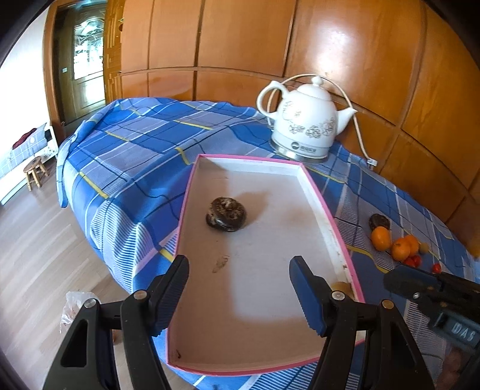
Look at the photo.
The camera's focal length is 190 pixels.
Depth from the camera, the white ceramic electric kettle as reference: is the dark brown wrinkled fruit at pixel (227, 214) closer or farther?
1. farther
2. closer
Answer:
2
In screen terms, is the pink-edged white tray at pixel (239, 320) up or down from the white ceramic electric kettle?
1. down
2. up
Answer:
1
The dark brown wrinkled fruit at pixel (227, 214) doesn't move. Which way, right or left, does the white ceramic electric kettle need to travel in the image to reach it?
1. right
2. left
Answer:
2
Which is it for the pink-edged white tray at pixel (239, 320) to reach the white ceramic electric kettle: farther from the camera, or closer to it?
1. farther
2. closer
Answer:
1
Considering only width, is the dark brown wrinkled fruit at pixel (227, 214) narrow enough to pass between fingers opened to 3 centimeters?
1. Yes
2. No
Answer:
2
